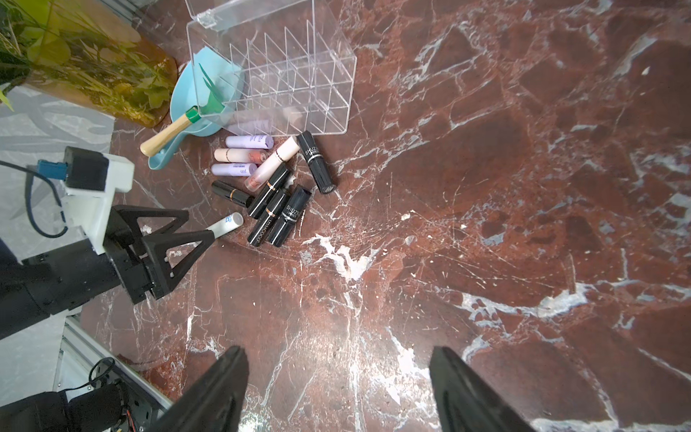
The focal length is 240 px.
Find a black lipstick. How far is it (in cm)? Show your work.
Pixel: (277, 203)
Edge pixels: (250, 244), (285, 191)
Span in pixels = √((285 − 250)² + (244 − 191)²) = 64 px
True span ≈ 7.9 cm
Distance from the camera = focal length × true span ÷ span in pixels = 240 × 7.9 ÷ 64 = 29.6 cm
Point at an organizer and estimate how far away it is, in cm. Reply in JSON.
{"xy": [284, 89], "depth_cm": 33.4}
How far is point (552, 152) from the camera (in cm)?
19.8
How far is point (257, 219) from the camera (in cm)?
32.9
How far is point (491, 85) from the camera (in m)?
0.223
